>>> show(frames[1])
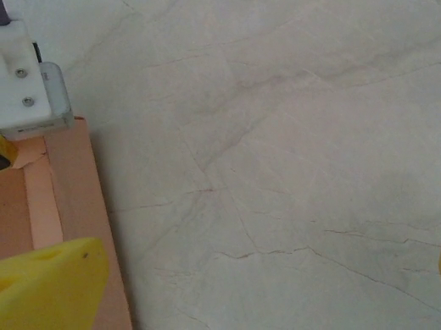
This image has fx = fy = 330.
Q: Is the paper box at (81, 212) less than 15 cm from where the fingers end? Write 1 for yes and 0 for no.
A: 0
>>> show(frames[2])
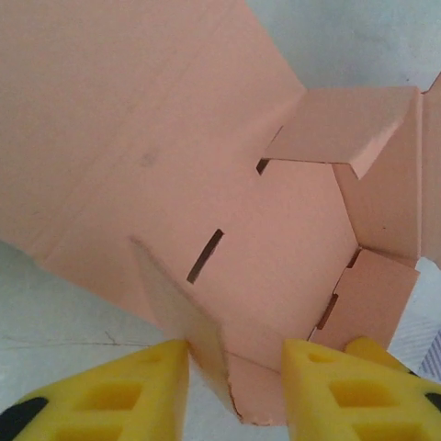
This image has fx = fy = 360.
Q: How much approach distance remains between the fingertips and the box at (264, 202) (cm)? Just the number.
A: 7.5
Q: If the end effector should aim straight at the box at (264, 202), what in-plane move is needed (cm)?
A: right: 1.4, up: 1.2
